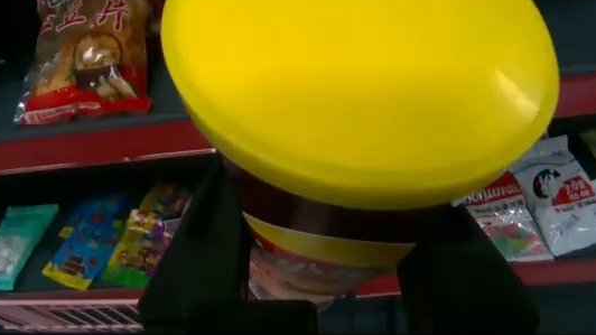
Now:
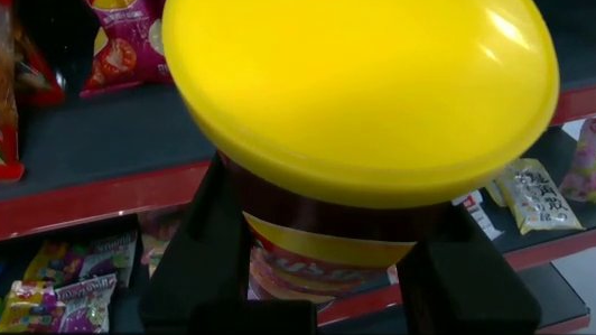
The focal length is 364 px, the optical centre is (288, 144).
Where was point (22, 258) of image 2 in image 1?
[140, 192]
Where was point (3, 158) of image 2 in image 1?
[136, 92]
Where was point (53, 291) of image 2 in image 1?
[161, 222]
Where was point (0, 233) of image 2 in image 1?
[131, 154]
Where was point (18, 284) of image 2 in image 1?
[135, 212]
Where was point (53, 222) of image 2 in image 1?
[171, 150]
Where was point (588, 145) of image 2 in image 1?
out of view
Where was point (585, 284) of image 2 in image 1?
out of view
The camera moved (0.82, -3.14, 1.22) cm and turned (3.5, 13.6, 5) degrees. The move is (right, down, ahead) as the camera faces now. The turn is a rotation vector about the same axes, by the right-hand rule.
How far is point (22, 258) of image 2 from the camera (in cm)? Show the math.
Same point in image 1: (140, 192)
Lens distortion: small
Corrected for the turn = (140, 192) rotated by (-3.5, -13.6, -5) degrees = (30, 242)
Parallax in y = 242 - 258 = -16 px
Pixels from centre = 242 - 144 = 98 px
Depth = (focal length * move down - pixels from centre * move ahead) / parallax = (364 * (-3.14) - 98 * 1.22) / (-16) = (-1142.96 - 119.56) / (-16) = -1262.52 / (-16) = 78.9 cm
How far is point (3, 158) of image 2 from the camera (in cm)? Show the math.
Same point in image 1: (136, 92)
Lens distortion: small
Corrected for the turn = (136, 92) rotated by (-3.5, -13.6, -5) degrees = (19, 128)
Parallax in y = 128 - 158 = -30 px
Pixels from centre = 128 - 144 = -16 px
Depth = (focal length * move down - pixels from centre * move ahead) / parallax = (364 * (-3.14) - (-16) * 1.22) / (-30) = (-1142.96 - (-19.52)) / (-30) = -1123.44 / (-30) = 37.4 cm
